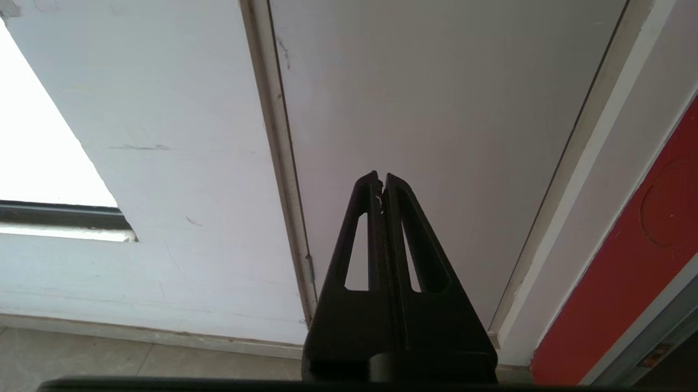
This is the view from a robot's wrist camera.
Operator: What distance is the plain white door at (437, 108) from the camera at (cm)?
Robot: 62.3
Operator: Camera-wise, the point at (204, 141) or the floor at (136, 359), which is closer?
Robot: point at (204, 141)
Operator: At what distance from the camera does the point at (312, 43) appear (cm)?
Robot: 58.3
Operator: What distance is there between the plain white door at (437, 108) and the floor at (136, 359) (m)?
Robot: 1.292
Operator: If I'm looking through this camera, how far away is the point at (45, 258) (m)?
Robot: 1.042
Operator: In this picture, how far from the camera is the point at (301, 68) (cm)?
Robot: 61.2
